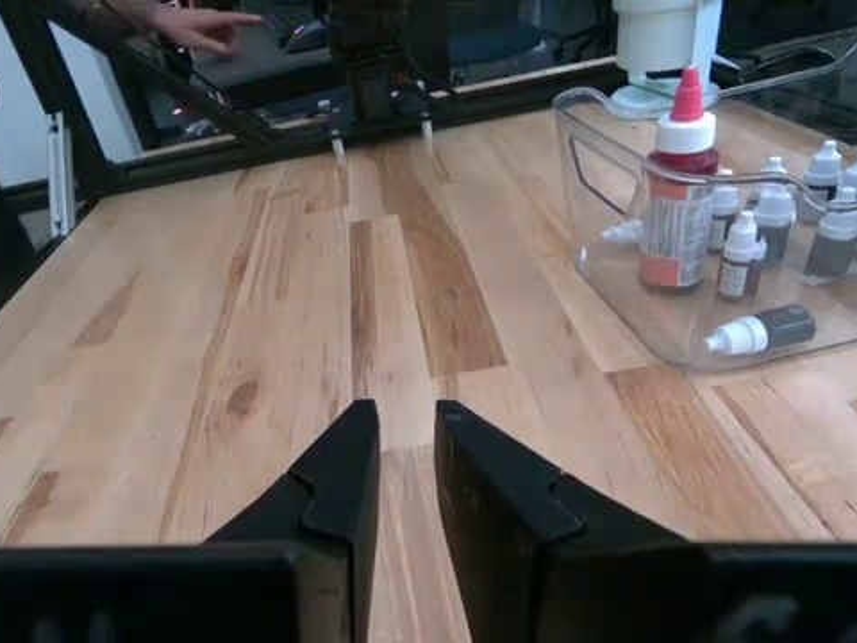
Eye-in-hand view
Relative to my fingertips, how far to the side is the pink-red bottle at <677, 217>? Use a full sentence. The lateral offset of the pink-red bottle at <677, 217> from the gripper fingertips is 14.6 centimeters to the right.
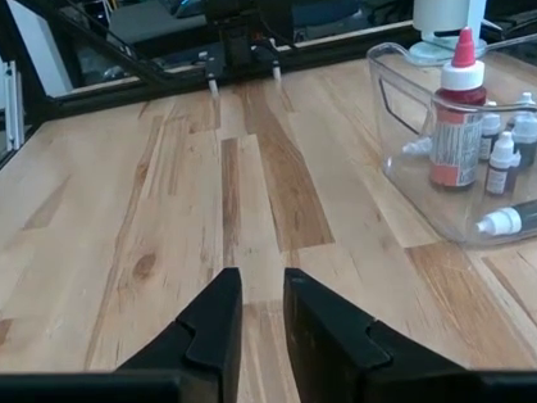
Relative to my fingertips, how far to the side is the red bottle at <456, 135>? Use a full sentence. The lateral offset of the red bottle at <456, 135> from the gripper fingertips is 15.7 centimeters to the right.
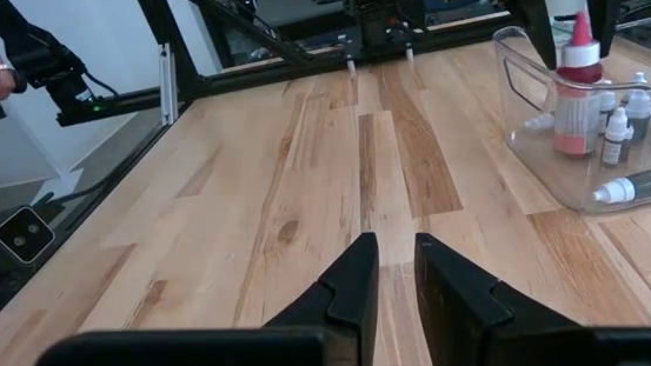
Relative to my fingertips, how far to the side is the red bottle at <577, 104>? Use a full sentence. The lateral offset of the red bottle at <577, 104> from the gripper fingertips is 14.5 centimeters to the right.
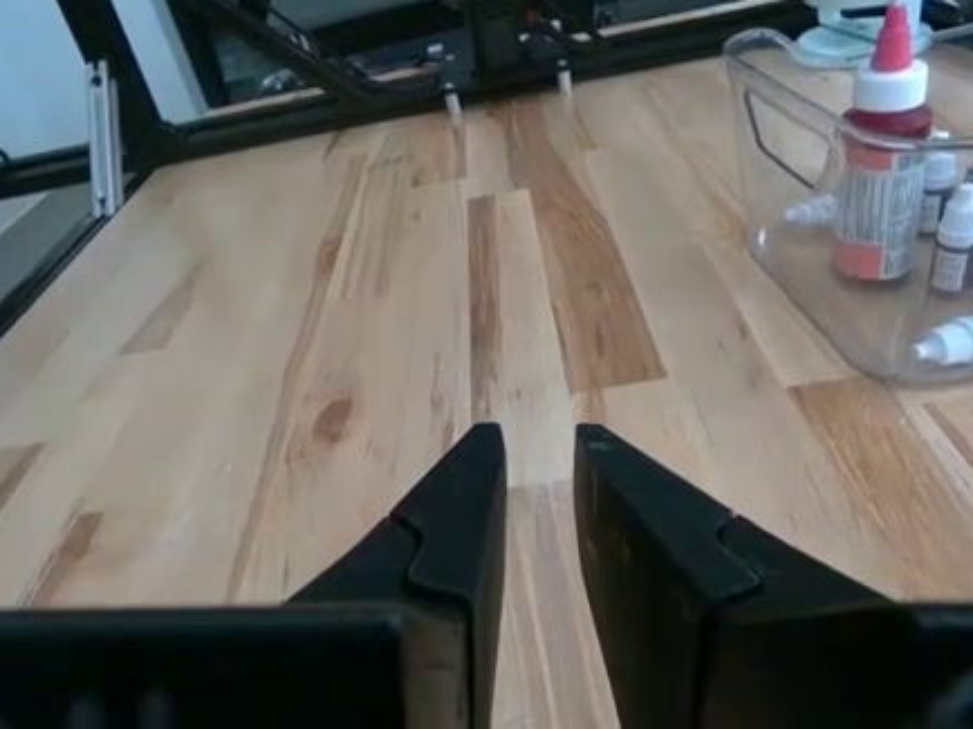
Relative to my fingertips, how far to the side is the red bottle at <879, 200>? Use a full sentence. The lateral offset of the red bottle at <879, 200> from the gripper fingertips is 15.8 centimeters to the right.
